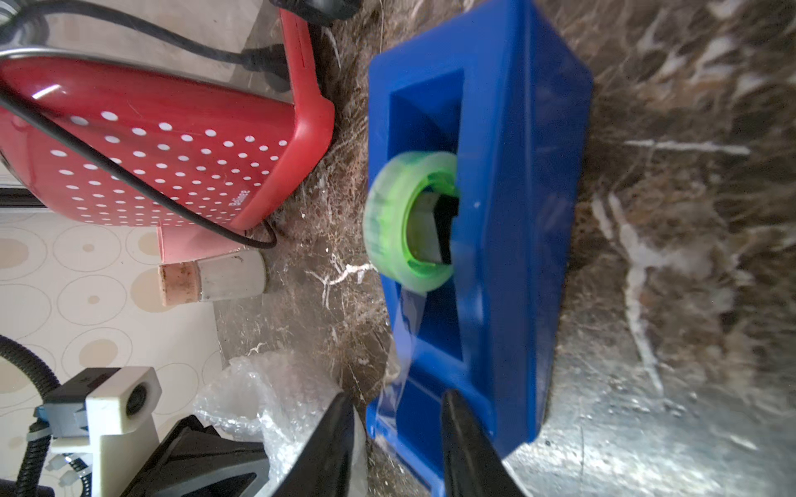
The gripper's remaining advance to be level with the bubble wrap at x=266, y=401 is 74 millimetres.
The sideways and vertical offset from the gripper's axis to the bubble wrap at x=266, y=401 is 98 millimetres left and 101 millimetres down.
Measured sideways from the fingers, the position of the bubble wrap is 98 millimetres left.
